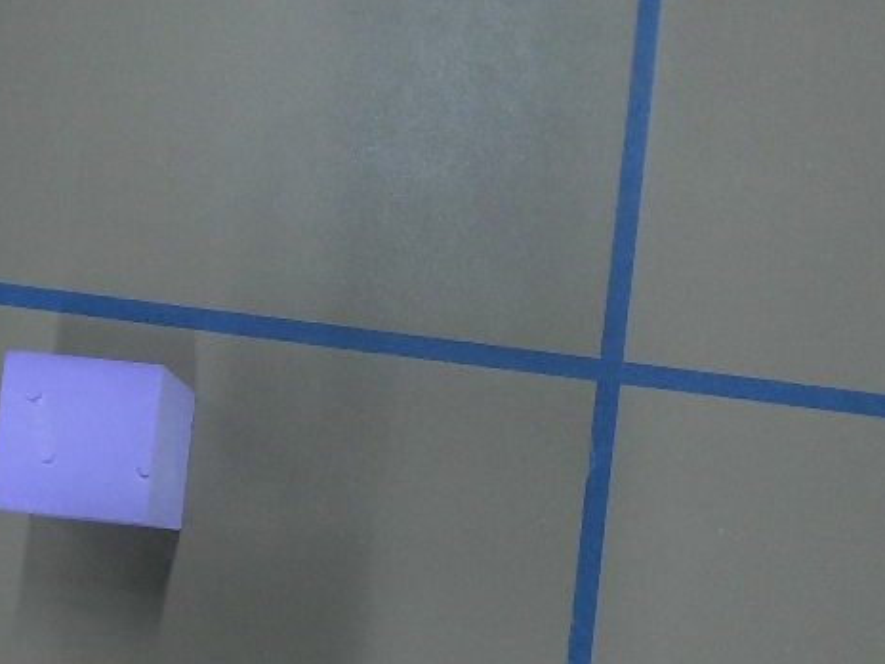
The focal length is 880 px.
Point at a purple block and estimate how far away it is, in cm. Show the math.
Location: (90, 443)
Opposite edges: (82, 519), (99, 359)
Span in the image = sqrt((99 - 82)^2 + (519 - 359)^2) = 161 px
True span ≈ 6.0 cm
Depth = focal length * true span / span in the image = 880 * 6.0 / 161 = 32.8 cm
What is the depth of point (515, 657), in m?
0.374
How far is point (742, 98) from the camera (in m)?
0.402
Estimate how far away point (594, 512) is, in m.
0.381
